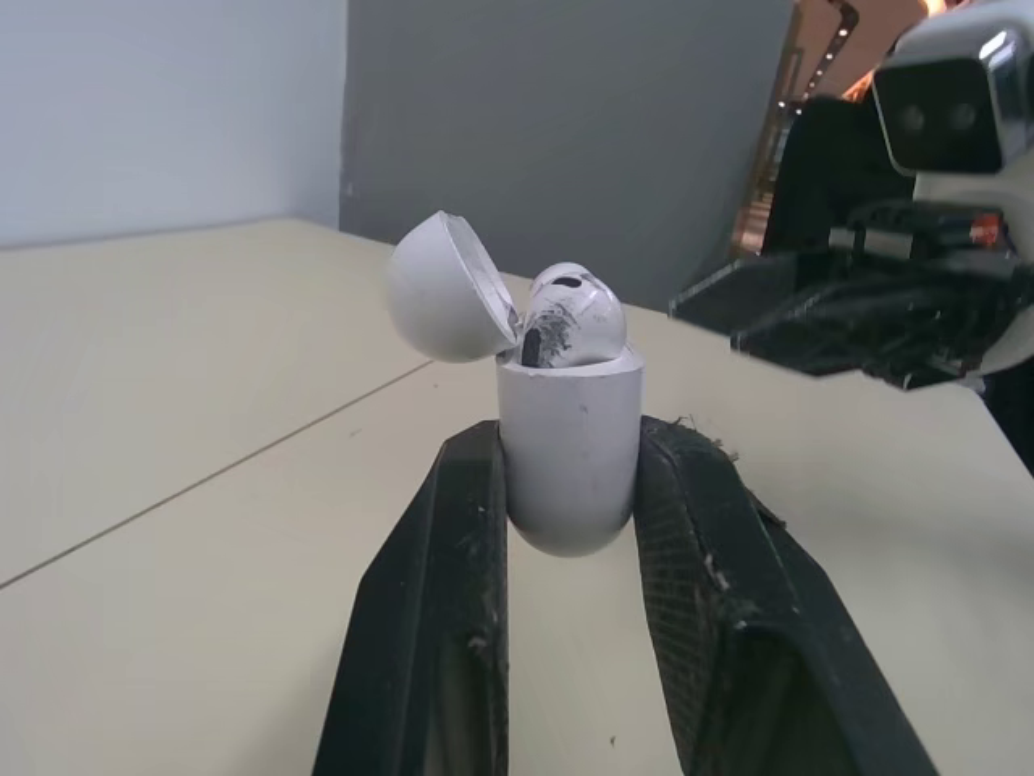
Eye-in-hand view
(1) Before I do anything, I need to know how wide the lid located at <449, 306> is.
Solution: I'd put it at 1.6 cm.
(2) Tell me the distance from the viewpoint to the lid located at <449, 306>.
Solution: Its depth is about 8.7 cm.
